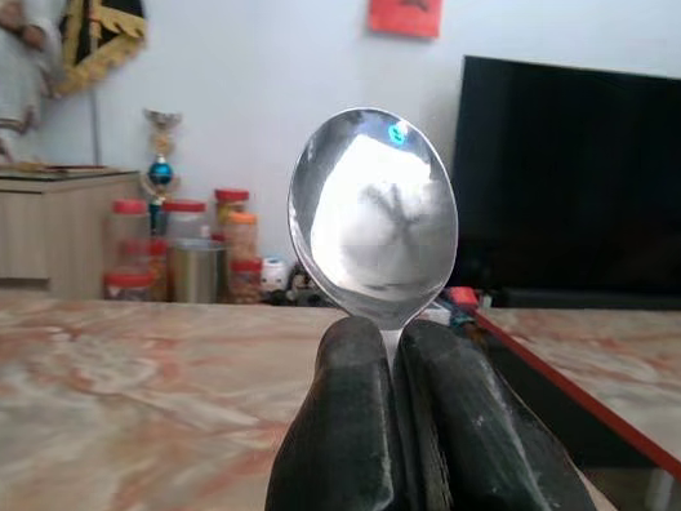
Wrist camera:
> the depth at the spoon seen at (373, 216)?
Maybe 12.1 cm.
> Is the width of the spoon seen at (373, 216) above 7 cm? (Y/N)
N
